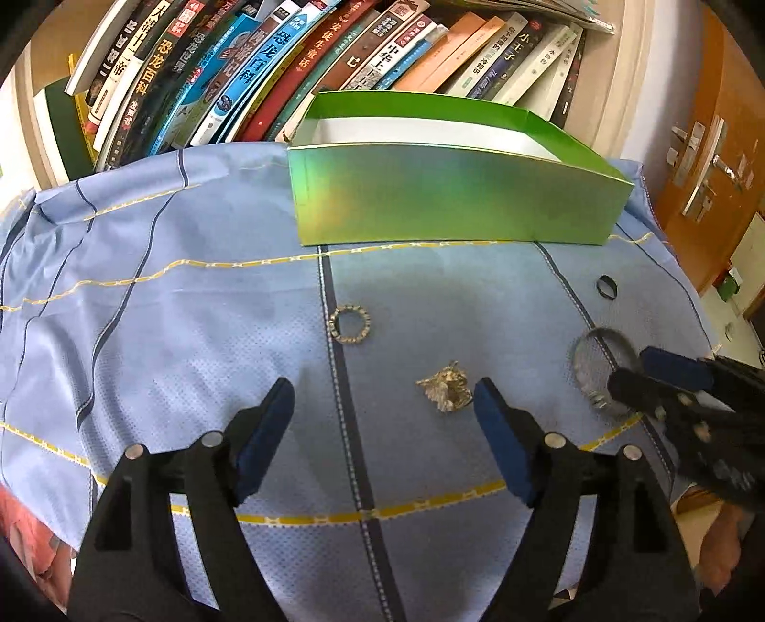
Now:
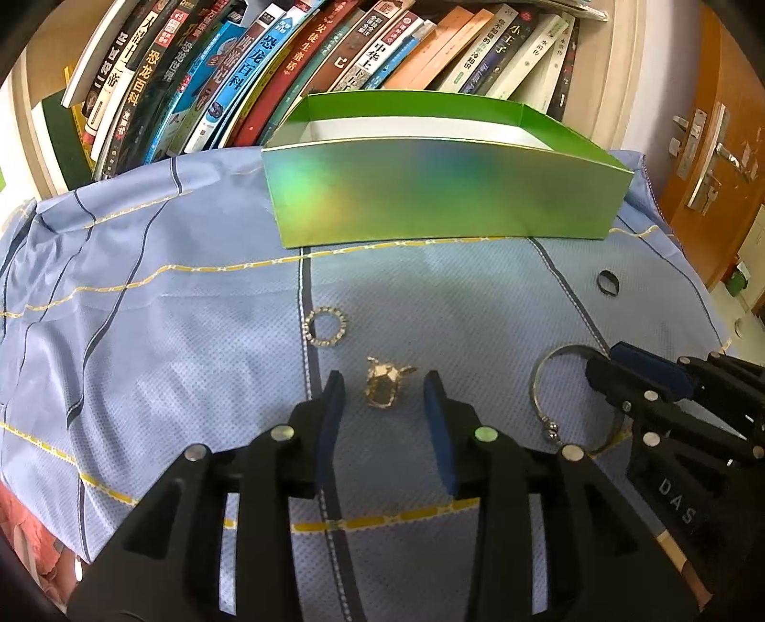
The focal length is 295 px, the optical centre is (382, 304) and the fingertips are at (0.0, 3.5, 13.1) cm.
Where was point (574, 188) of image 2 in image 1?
[577, 196]
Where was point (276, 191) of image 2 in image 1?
[298, 189]
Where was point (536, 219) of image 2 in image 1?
[541, 225]
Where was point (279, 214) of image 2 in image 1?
[300, 212]
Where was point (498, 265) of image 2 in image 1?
[507, 268]
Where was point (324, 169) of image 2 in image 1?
[345, 170]
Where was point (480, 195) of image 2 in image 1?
[493, 202]
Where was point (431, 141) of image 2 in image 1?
[446, 149]
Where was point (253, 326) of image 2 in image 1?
[276, 323]
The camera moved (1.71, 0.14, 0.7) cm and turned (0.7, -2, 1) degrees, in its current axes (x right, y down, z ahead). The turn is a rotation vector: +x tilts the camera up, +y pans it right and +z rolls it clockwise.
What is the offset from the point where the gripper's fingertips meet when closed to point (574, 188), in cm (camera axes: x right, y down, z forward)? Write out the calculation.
Same point in image 1: (577, 196)
Lens distortion: too large to triangulate
Depth ≈ 16.9 cm
Right of the camera ≈ 14.0 cm
Down from the camera ≈ -8.4 cm
From the fingertips = (right, down, depth) − fingertips = (14.0, -8.4, 16.9) − (0.0, 3.5, 13.1) = (14.0, -11.9, 3.8) cm
Between the fingers? no
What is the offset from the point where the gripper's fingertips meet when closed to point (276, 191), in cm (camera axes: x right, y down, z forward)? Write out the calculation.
Same point in image 1: (298, 189)
Lens distortion: too large to triangulate
Depth ≈ 15.6 cm
Right of the camera ≈ -6.2 cm
Down from the camera ≈ -6.6 cm
From the fingertips = (right, down, depth) − fingertips = (-6.2, -6.6, 15.6) − (0.0, 3.5, 13.1) = (-6.2, -10.1, 2.5) cm
Between the fingers? no
